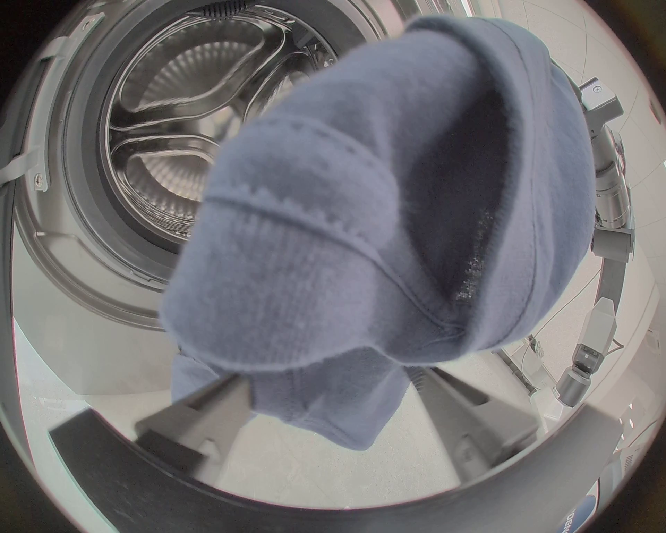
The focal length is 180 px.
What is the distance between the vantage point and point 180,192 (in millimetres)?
311

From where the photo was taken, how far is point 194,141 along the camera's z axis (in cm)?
26.2

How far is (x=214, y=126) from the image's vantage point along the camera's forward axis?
0.262 m

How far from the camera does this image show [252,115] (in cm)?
28.2

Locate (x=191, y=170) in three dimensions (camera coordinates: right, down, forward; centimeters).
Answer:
(-30.4, -20.7, 29.7)

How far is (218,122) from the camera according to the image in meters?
0.262

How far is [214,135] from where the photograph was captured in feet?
0.904

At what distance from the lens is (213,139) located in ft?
0.922

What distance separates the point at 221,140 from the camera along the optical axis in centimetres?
29.2

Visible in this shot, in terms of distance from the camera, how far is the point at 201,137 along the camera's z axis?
0.261 metres
